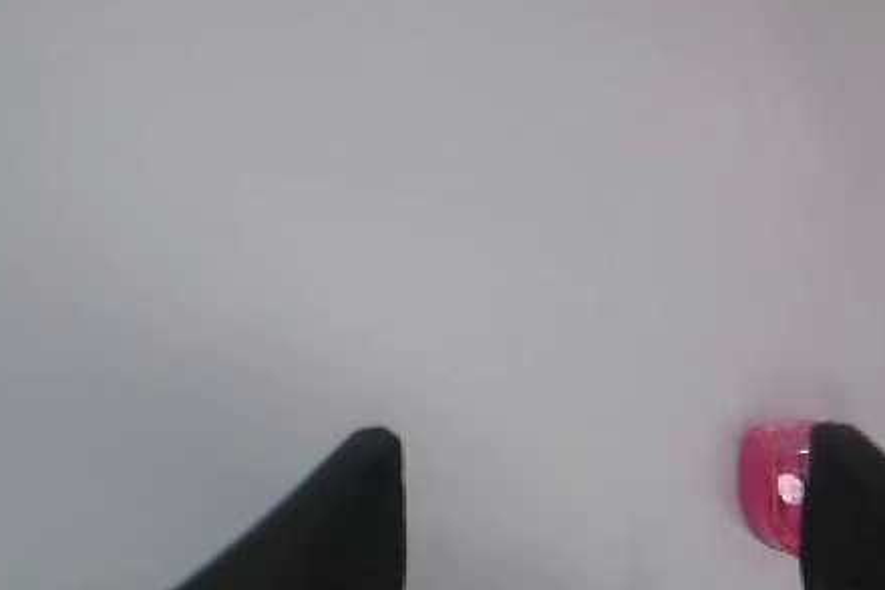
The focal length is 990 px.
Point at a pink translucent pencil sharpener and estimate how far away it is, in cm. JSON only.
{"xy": [773, 452], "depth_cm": 30.2}
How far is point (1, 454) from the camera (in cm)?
25.5
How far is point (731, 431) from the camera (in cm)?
31.4
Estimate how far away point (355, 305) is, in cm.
28.5
